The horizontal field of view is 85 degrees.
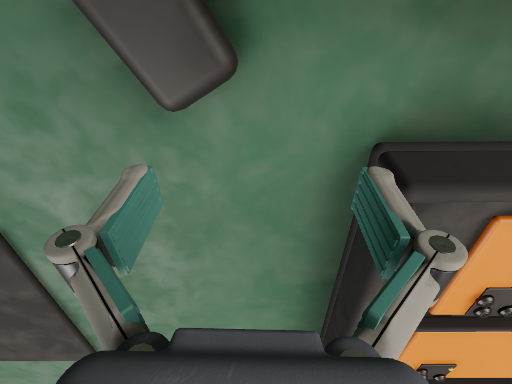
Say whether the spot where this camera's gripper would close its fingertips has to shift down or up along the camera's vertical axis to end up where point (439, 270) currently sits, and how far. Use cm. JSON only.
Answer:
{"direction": "down", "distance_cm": 2.8}

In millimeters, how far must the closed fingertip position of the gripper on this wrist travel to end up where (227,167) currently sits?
97

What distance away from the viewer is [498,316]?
0.34 metres

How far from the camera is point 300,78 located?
0.609 ft

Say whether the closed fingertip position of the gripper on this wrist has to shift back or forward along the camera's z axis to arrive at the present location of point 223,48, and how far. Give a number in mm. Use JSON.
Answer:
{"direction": "forward", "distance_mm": 19}

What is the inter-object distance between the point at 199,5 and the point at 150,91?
0.06 m

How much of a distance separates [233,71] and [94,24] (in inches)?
3.03

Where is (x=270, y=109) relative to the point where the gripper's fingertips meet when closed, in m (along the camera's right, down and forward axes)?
(0.010, -0.056, 0.062)

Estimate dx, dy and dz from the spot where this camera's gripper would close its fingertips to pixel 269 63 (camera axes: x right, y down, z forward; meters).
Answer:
(0.009, -0.080, 0.044)

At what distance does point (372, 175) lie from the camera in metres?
0.12

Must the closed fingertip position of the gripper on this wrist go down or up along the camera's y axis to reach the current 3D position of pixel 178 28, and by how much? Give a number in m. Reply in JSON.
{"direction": "up", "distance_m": 0.083}

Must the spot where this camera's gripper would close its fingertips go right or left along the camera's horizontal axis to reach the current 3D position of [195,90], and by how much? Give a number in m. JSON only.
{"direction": "left", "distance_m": 0.037}

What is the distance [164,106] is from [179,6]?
0.184 feet

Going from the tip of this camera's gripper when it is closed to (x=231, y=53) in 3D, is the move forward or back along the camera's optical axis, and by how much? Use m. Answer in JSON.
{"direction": "forward", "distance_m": 0.023}

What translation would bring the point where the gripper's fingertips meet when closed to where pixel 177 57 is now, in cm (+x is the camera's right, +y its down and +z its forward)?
(-4.4, -7.2, 1.8)

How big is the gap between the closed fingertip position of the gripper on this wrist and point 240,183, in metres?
0.10

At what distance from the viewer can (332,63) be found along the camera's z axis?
0.590 feet

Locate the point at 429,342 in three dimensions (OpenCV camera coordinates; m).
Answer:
(0.230, 0.200, 0.368)

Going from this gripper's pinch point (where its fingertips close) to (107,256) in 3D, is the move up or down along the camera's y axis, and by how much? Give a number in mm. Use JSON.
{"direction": "down", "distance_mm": 28}

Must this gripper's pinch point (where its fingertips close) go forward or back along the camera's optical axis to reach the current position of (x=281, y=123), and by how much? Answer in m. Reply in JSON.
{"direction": "forward", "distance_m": 0.069}
